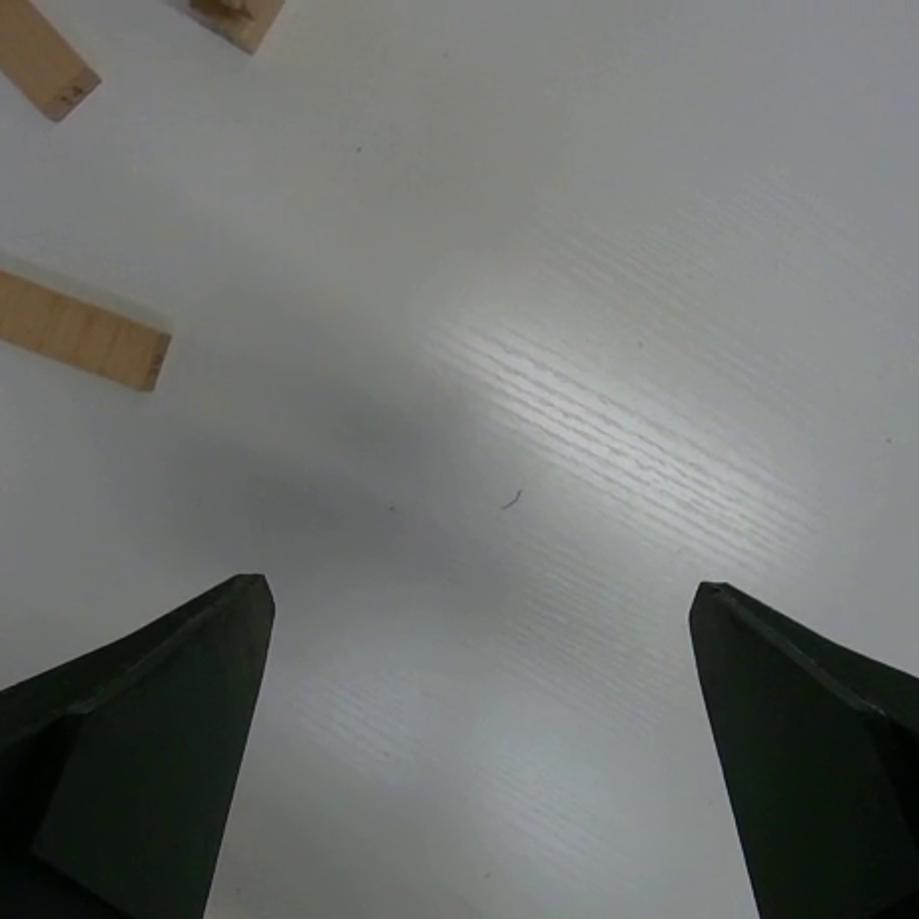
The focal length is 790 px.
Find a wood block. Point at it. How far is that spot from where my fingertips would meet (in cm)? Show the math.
Where the fingertips would meet: at (474, 602), depth ≈ 14.9 cm
Wood block: at (6, 307), depth ≈ 30.2 cm
Ahead = object depth - fingertip depth = 30.2 - 14.9 = 15.3 cm
Right of the fingertips ≈ -18.4 cm
Down from the fingertips ≈ -9.2 cm
Straight-line distance = sqrt(ahead^2 + right^2 + down^2) = sqrt(15.3^2 + (-18.4)^2 + (-9.2)^2) = 25.6 cm
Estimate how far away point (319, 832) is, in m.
0.343
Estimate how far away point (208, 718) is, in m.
0.118
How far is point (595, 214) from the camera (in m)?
0.318
